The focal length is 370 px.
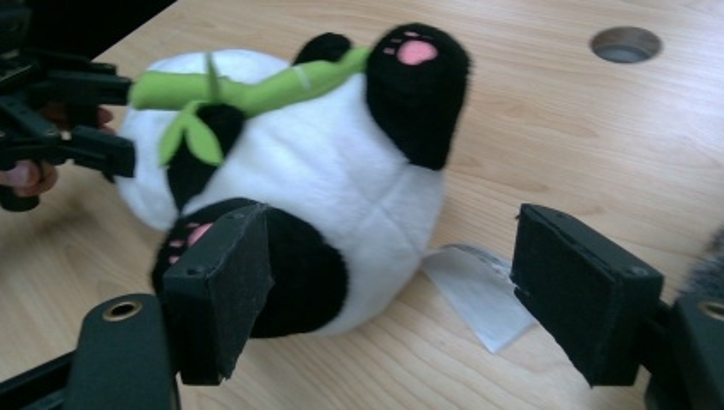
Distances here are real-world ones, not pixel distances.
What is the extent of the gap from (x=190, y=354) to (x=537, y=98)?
29.5cm

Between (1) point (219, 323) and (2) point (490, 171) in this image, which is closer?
(1) point (219, 323)

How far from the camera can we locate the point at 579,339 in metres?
0.075

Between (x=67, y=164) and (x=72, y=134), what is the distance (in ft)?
0.647

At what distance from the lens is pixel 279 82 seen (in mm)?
173

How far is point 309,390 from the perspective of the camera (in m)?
0.201

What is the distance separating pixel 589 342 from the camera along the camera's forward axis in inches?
2.85

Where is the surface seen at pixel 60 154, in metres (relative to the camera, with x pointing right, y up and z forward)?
(-0.173, 0.030, 0.212)

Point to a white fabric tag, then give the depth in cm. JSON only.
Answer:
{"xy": [480, 291], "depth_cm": 21.1}

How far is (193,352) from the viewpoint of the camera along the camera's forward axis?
0.068 meters

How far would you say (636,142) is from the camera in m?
0.244

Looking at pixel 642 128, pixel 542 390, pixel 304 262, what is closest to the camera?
pixel 304 262

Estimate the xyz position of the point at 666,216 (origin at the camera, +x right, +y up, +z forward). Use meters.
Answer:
(0.177, -0.006, 0.212)

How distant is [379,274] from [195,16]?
0.474m

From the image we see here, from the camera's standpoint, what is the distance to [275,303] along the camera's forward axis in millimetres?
134

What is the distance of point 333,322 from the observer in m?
0.171

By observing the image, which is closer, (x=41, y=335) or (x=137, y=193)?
(x=137, y=193)
